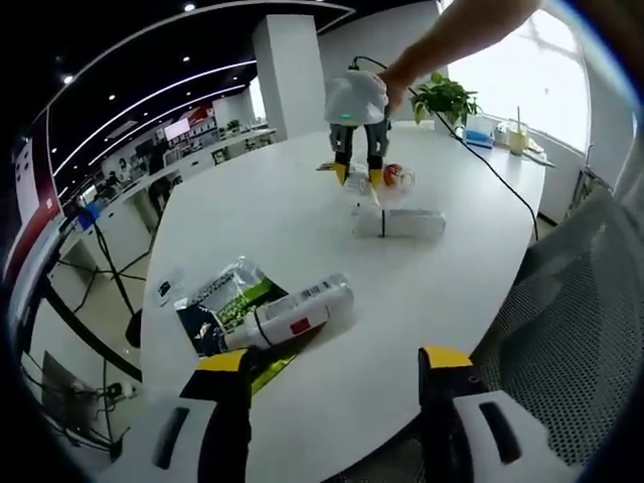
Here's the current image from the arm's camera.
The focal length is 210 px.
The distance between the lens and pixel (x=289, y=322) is 0.158 m.
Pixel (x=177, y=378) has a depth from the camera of 0.141 m.
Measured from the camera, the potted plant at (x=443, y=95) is 0.748 m away.
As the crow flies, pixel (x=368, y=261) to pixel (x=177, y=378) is 0.245 m.
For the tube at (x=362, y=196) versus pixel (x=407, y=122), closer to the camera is the tube at (x=362, y=196).
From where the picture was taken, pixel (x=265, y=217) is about 0.351 m away.
